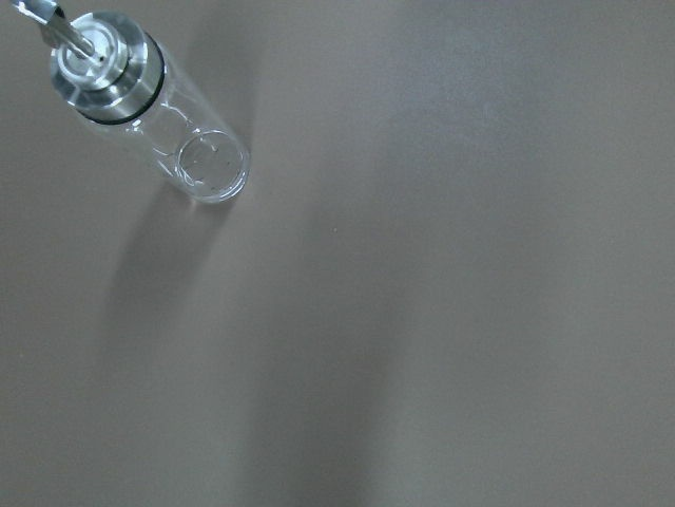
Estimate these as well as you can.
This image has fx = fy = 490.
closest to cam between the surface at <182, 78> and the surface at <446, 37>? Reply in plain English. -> The closer one is the surface at <182, 78>.
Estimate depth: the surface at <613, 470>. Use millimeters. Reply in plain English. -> The camera is 347 mm from the surface at <613, 470>.
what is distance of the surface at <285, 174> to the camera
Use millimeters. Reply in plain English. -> Approximately 391 mm.
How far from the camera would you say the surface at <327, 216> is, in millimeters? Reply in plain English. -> That's 384 mm.
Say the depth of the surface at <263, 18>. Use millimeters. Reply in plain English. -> 408 mm from the camera.
